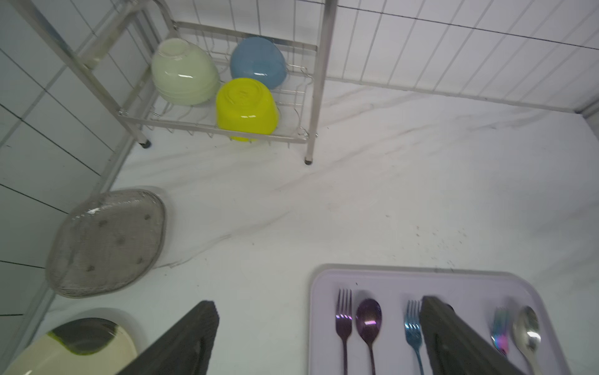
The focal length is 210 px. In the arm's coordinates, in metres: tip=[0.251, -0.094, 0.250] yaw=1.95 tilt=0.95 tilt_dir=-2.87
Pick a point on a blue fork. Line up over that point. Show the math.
Blue fork: pixel (412, 311)
Spot straight below the gripper: (281, 304)
Error right in the picture ≈ 0.200 m
Error up in the picture ≈ -0.010 m
Picture right, in the arm's axes = (cos(yaw), sin(yaw)) = (cos(1.95), sin(1.95)) = (-0.370, 0.929)
Picture up, in the arm's axes = (-sin(yaw), cos(yaw)) = (-0.929, -0.370)
Move = error right × picture right + error up × picture up = 0.200 × (-0.370, 0.929) + (-0.010) × (-0.929, -0.370) = (-0.065, 0.190) m
Target = tip + move = (0.251, -0.094) + (-0.065, 0.190) = (0.186, 0.096) m
Distance to move = √((-0.065)² + 0.190²) = 0.201 m
Already lined up (within 0.02 m)? 0.201 ≥ 0.02, so no
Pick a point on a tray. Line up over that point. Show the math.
Tray: pixel (475, 292)
Spot straight below the gripper: (281, 304)
Error right in the picture ≈ 0.316 m
Error up in the picture ≈ 0.016 m
Picture right, in the arm's axes = (cos(yaw), sin(yaw)) = (cos(1.95), sin(1.95)) = (-0.370, 0.929)
Picture up, in the arm's axes = (-sin(yaw), cos(yaw)) = (-0.929, -0.370)
Move = error right × picture right + error up × picture up = 0.316 × (-0.370, 0.929) + 0.016 × (-0.929, -0.370) = (-0.132, 0.288) m
Target = tip + move = (0.251, -0.094) + (-0.132, 0.288) = (0.119, 0.194) m
Distance to move = √((-0.132)² + 0.288²) = 0.317 m
Already lined up (within 0.02 m)? 0.317 ≥ 0.02, so no
